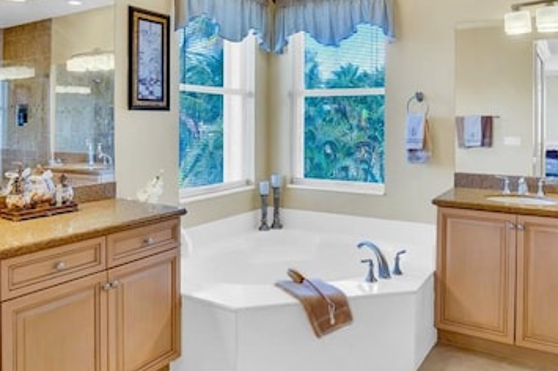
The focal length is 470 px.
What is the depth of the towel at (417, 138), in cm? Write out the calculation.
Edges: (414, 113), (418, 163)
True size: about 35.7 cm
Apparent size = sqrt((418 - 414)^2 + (163 - 113)^2) = 50 px
Depth = focal length * true size / apparent size = 470 * 35.7 / 50 = 335.6 cm
